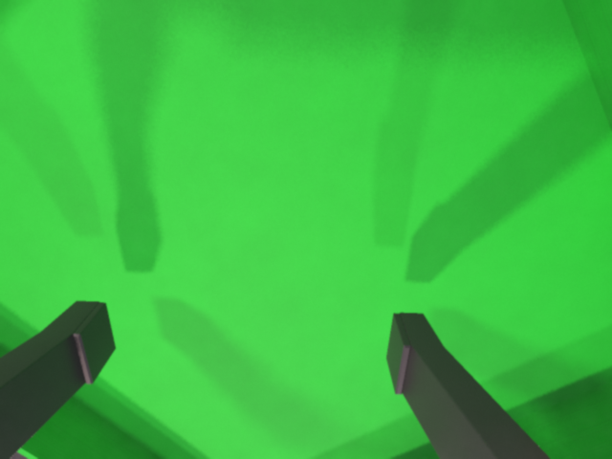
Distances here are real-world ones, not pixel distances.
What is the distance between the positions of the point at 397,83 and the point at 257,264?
8.1 centimetres

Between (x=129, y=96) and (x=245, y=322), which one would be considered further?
(x=245, y=322)

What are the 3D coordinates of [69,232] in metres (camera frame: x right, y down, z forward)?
(-0.088, 0.001, 0.143)

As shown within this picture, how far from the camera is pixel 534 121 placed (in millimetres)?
123

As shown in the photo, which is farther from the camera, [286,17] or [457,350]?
[457,350]

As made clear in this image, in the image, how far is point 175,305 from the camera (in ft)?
0.52

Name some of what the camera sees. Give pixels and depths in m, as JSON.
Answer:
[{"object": "tray", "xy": [309, 216], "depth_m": 0.139}]

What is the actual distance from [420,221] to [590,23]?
73 millimetres

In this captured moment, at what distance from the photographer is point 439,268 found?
14.9 centimetres

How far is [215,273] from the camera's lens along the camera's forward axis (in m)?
0.15

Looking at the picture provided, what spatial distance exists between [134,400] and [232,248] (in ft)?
0.33

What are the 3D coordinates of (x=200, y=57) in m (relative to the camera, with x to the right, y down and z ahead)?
(-0.032, -0.052, 0.116)

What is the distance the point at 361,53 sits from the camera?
115 mm

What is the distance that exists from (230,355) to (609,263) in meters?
0.16

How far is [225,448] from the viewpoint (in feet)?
0.66

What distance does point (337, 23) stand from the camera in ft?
0.36

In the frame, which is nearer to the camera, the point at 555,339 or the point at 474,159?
the point at 474,159

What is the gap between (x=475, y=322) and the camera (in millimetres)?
161
